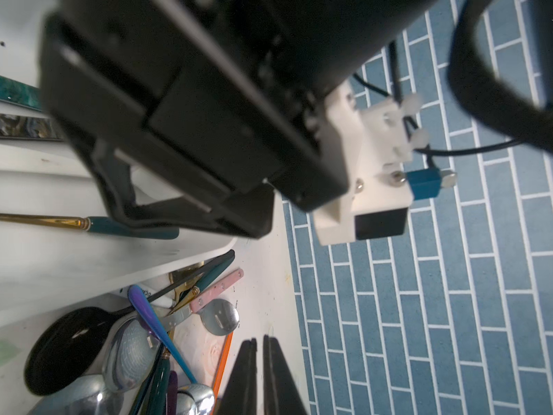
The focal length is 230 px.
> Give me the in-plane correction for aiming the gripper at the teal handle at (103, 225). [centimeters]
Move 11.4 cm left and 0.2 cm up.
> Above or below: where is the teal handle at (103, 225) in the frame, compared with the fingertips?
The teal handle at (103, 225) appears above the fingertips in the frame.
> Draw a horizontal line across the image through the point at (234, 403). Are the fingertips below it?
No.
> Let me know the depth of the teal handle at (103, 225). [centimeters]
Close to 17.4 cm.
